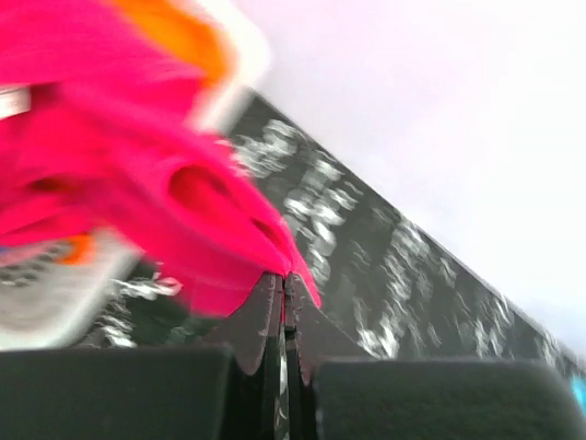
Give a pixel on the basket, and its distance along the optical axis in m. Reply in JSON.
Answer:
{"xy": [15, 297], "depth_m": 0.314}

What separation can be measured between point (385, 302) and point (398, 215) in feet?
0.431

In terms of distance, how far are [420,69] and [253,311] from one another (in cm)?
37.9

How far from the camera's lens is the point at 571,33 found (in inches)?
13.17

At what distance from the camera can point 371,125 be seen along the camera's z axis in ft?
1.647

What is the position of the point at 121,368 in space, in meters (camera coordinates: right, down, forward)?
(-0.014, 0.012, 0.033)

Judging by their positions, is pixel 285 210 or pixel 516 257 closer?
pixel 285 210

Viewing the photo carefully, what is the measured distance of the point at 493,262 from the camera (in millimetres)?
618

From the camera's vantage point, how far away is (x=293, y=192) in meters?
0.524

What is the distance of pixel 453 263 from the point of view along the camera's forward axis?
2.102ft

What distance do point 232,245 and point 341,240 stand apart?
1.312ft

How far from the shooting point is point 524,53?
0.362 metres

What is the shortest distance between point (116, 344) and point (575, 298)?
0.610m

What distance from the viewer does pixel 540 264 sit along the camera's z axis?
0.578 meters

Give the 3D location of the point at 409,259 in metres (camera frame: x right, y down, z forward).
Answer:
(0.162, 0.056, 0.595)

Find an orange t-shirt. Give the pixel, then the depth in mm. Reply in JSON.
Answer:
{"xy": [170, 29], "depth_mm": 402}

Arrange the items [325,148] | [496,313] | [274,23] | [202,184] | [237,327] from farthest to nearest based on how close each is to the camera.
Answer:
[496,313] → [325,148] → [274,23] → [202,184] → [237,327]

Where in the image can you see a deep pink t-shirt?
[104, 172]

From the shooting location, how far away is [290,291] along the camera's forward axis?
4.82 inches

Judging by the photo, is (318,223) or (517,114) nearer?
(517,114)
